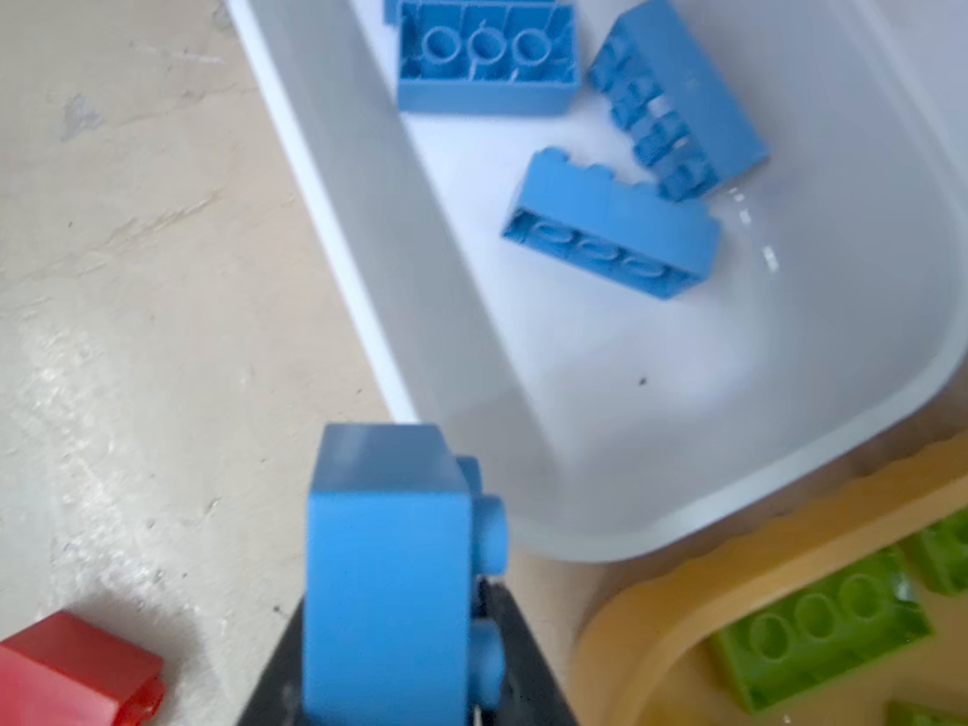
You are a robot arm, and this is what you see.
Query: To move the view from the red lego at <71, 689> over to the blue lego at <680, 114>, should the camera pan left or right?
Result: Right.
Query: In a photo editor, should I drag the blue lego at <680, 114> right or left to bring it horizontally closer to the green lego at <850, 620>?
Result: Right.
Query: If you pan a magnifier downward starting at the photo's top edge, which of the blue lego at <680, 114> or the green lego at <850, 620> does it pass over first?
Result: The blue lego.
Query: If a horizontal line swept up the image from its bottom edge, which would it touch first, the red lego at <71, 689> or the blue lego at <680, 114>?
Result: The red lego.
